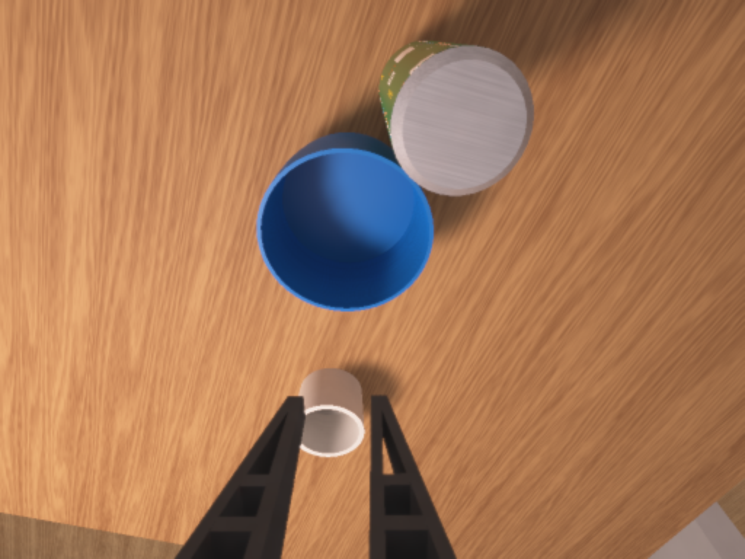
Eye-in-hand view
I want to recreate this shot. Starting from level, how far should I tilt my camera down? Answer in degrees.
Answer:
61 degrees
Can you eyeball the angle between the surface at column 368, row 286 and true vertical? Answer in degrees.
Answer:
2 degrees
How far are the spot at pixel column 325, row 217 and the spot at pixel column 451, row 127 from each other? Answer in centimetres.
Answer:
16 centimeters
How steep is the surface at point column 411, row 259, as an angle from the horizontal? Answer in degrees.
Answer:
88 degrees
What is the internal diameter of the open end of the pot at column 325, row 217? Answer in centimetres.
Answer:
10 centimeters
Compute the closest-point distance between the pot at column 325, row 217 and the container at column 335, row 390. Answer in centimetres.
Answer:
10 centimeters
